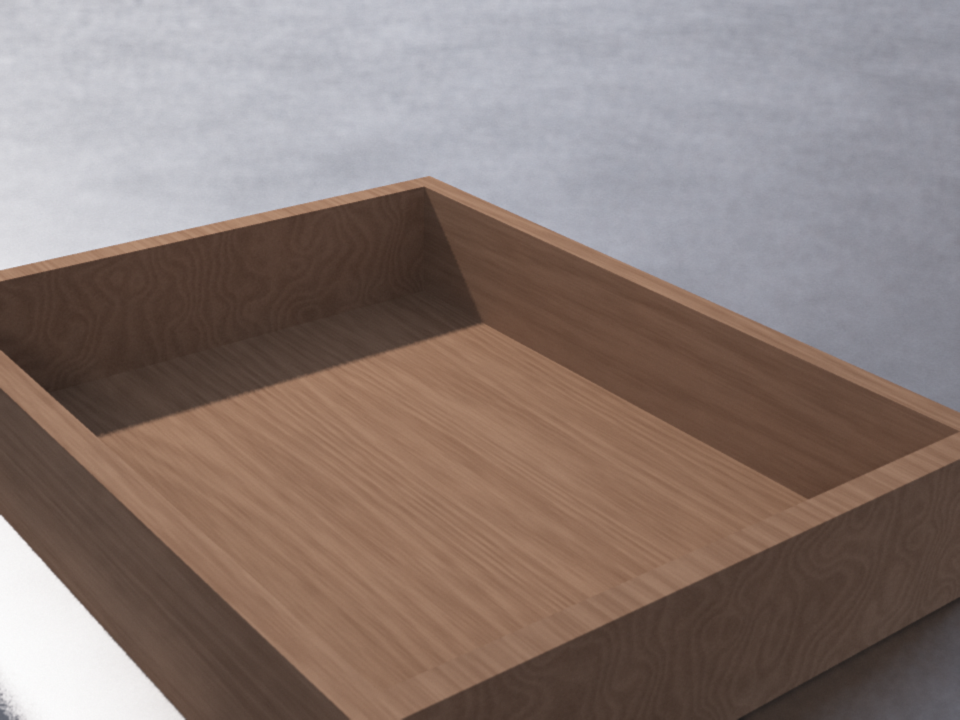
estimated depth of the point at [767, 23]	777 millimeters
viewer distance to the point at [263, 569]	300 millimeters
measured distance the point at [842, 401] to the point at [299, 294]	157 millimeters
